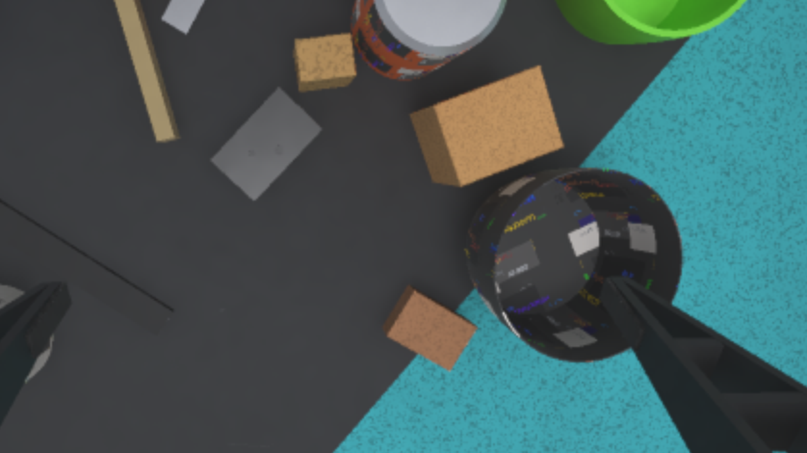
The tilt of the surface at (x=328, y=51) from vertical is 90 degrees.
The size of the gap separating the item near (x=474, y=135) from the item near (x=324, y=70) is 49 mm.
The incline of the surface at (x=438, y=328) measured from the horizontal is 0 degrees.
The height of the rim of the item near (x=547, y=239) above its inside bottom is 86 mm.
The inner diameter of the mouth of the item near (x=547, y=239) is 120 mm.
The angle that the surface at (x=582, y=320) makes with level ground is 83 degrees.
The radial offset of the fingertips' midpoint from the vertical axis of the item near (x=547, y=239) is 182 mm.
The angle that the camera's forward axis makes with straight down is 13 degrees.
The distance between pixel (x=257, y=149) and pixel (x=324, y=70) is 79 mm.
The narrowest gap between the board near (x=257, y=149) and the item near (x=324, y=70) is 7 mm.
